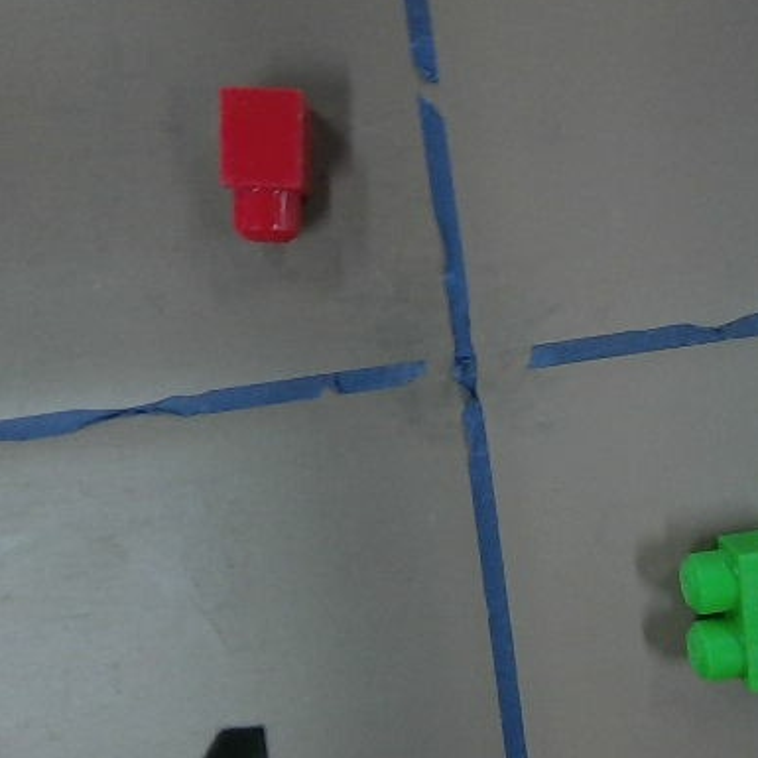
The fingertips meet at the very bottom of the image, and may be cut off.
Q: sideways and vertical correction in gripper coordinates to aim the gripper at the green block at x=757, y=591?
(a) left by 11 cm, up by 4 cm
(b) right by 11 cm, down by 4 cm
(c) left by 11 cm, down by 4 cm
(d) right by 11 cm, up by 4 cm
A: b
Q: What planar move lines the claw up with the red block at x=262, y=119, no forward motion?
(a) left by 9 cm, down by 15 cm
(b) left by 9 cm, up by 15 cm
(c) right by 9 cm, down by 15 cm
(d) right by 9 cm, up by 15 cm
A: b
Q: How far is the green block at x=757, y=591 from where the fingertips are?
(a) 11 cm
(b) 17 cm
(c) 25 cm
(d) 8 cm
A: c
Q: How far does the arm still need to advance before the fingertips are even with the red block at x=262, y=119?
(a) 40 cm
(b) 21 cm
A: b
